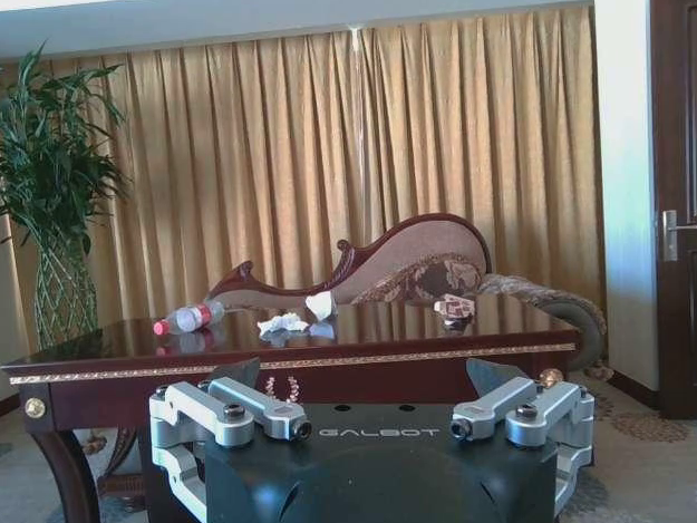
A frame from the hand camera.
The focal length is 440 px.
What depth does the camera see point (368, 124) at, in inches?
117.2 inches

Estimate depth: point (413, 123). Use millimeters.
3007 millimeters

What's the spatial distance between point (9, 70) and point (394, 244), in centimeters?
290.3 centimeters

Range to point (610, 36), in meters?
2.401 meters

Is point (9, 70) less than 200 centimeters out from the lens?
no

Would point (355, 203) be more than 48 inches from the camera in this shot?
yes

